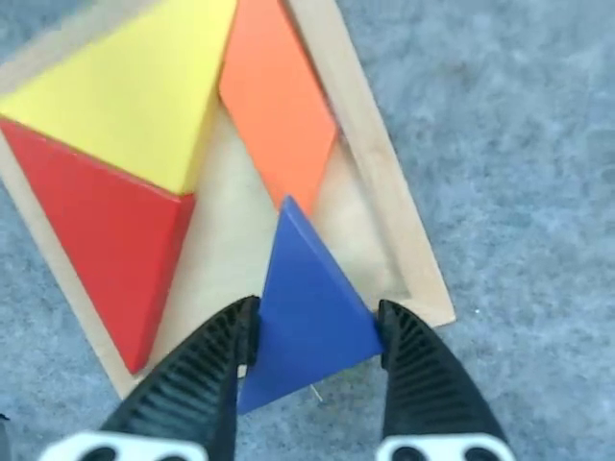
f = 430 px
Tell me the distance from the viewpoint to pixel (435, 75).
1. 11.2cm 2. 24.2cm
1
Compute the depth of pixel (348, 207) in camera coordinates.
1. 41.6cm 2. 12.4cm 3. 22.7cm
2
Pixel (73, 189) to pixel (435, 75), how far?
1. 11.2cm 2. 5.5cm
1
